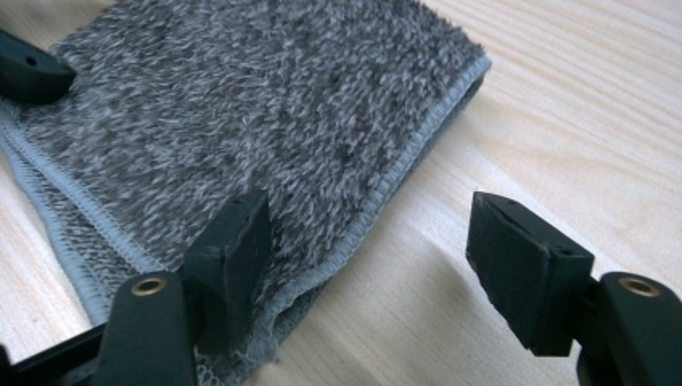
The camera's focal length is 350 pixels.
What distance is pixel 221,89 from the camera at, in centimeters? Digits only.

11.8

Which one is closer up, pixel 306,200 or pixel 465,250?

pixel 306,200

What's the camera's distance to pixel 41,171, in centimeters? Digits only.

10.4

From this vantage point, how far off is pixel 412,28, in centimeters? Digits only.

11.6

Next, the distance between pixel 306,200 and pixel 221,89. Report lengths in centimeters. Digits only.

5.4

How far does the camera sit from pixel 388,68, in centimeters? Digits only.

10.9

Along the viewing direction, how far away is pixel 346,145, in centimeters? Digits only.

9.9

